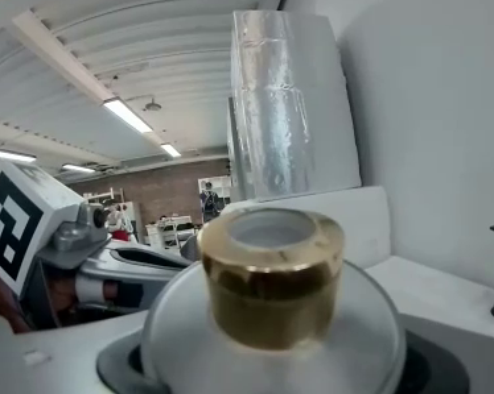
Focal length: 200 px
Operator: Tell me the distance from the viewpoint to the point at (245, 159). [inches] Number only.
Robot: 28.4
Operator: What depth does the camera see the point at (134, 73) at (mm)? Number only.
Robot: 2021
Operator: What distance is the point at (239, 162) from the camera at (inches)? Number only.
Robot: 39.3
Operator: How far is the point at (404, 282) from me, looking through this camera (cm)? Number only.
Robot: 35.8
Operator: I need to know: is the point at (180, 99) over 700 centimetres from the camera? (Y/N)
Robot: N.
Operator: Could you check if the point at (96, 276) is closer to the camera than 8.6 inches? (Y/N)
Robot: Y.
